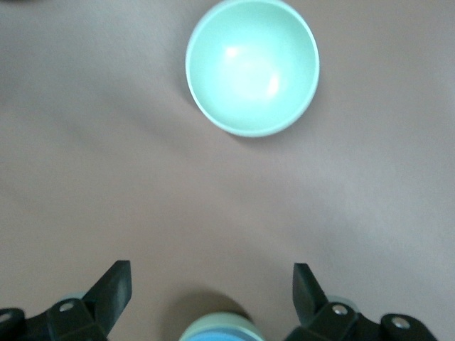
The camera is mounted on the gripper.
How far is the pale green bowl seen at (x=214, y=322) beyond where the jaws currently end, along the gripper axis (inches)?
7.3 inches along the approach axis.

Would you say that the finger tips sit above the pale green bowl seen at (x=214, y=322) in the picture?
Yes.

